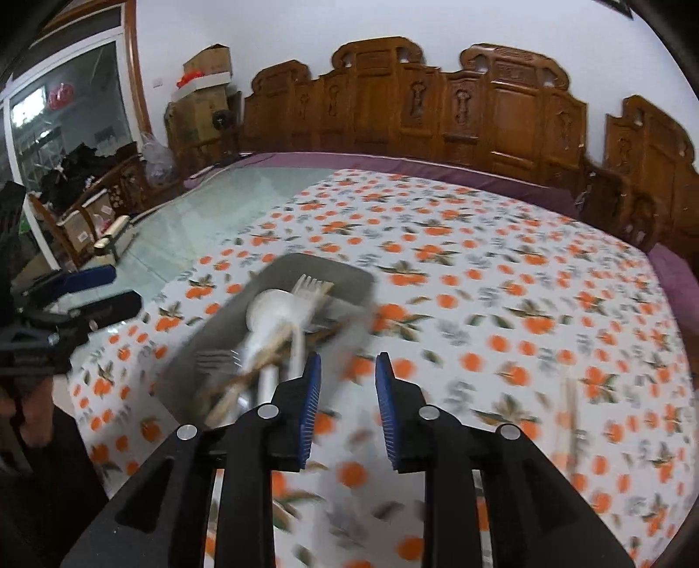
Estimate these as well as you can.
The point at (432, 361) is how far from the camera? No need to be exact. Tell me briefly.
The camera is 9 in from the point at (432, 361).
8 in — is the tray @ (337, 273) closer than that to the camera? Yes or no?
No.
Next: the point at (223, 99) or the point at (126, 240), which is closer to the camera? Tell me briefly.
The point at (126, 240) sits closer.
